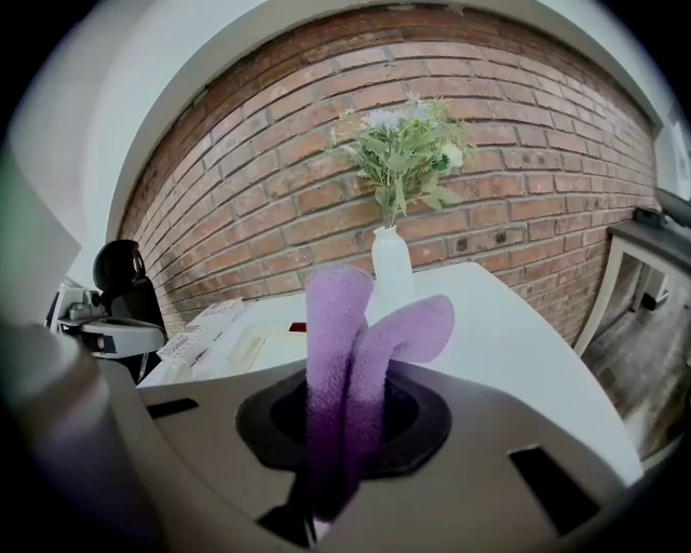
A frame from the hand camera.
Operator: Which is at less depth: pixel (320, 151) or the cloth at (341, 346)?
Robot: The cloth at (341, 346) is closer to the camera.
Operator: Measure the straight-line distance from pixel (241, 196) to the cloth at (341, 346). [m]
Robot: They're about 0.460 metres apart.
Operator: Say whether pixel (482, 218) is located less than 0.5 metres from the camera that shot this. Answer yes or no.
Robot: yes
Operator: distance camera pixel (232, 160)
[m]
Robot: Roughly 0.316 metres from the viewpoint.
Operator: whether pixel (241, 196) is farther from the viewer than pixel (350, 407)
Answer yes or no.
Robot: yes
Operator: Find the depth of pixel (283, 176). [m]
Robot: The depth is 0.323 metres.
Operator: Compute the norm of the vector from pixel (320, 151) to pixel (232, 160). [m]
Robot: It comes to 0.243 metres.
